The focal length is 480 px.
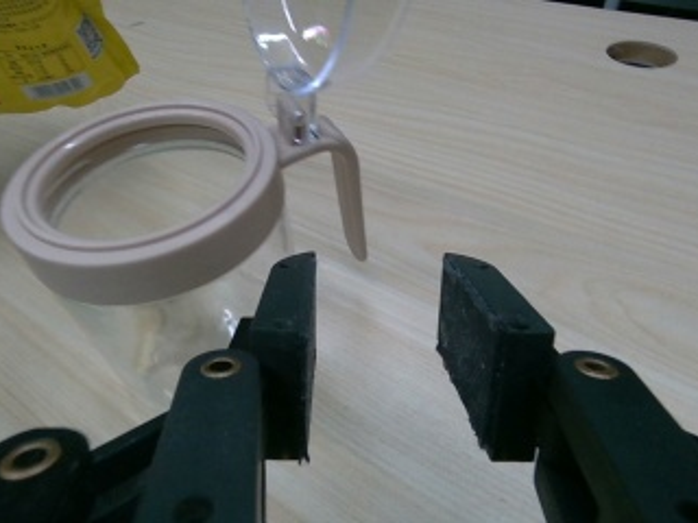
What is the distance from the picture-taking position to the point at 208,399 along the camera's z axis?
6.3 centimetres

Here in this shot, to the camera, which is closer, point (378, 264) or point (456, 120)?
point (378, 264)

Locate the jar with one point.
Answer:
[147,232]

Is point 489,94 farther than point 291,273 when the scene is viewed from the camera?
Yes

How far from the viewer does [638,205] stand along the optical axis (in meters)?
0.255

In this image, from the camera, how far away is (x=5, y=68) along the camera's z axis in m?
0.229

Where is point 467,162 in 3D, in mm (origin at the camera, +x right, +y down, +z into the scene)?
(71, -60, 287)

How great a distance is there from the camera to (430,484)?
16.4 cm

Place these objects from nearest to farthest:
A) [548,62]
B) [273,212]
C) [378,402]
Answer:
[273,212]
[378,402]
[548,62]

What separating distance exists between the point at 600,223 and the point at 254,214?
7.71 inches

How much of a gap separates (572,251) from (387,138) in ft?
0.447

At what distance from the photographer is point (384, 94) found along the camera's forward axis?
0.348 m

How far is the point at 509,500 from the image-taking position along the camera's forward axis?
15.9 cm

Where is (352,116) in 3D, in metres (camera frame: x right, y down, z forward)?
(0.002, -0.101, 0.330)

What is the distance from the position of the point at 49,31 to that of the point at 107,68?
33 mm

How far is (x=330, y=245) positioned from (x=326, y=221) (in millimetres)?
19

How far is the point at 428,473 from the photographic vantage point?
0.166m

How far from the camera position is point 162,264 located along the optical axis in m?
0.115
